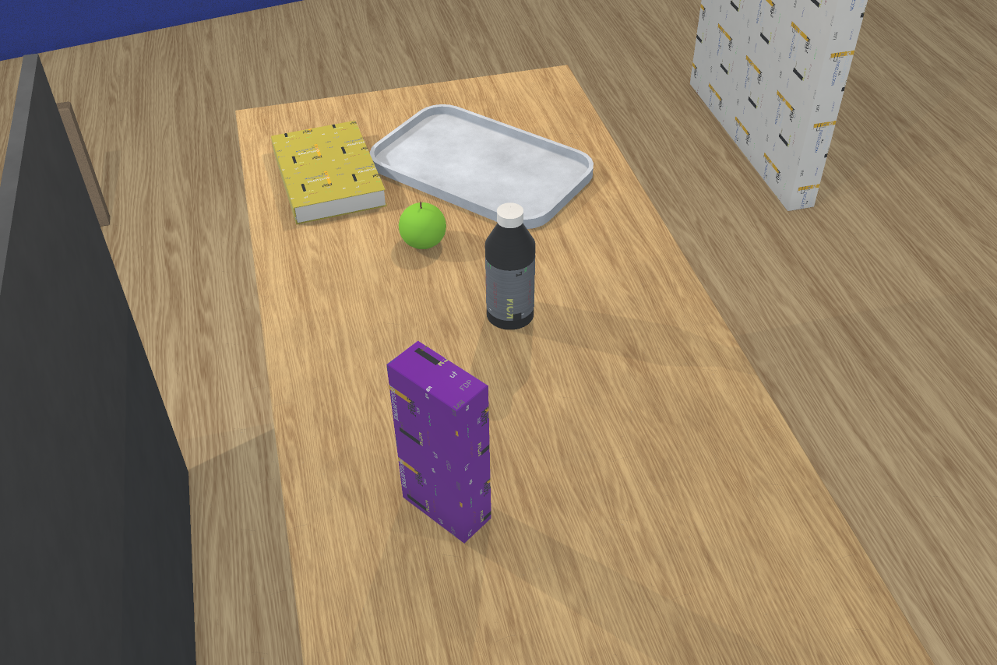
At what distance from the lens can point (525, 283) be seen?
1.161 meters

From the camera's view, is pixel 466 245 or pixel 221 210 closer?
pixel 466 245

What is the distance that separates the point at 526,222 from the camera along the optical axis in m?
1.337

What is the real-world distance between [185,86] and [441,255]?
2.281 m

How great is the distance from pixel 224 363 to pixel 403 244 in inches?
45.85

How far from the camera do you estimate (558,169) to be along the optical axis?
4.723 ft

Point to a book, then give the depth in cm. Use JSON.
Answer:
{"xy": [327, 172], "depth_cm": 139.6}

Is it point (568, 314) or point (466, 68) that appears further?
point (466, 68)

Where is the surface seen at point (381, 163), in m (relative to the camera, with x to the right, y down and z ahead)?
(-0.168, -0.241, 1.430)

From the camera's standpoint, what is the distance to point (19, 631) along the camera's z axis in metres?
0.937

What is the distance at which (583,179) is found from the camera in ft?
4.597

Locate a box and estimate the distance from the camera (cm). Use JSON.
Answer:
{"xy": [442, 439], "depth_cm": 89.6}

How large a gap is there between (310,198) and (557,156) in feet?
1.200

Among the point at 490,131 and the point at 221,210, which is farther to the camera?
the point at 221,210

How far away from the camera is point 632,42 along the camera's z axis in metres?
3.451

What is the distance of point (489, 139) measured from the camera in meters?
1.497

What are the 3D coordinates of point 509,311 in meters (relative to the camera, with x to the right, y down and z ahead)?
(0.013, -0.024, 1.184)

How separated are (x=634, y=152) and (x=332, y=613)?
225.7 centimetres

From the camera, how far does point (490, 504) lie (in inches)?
38.93
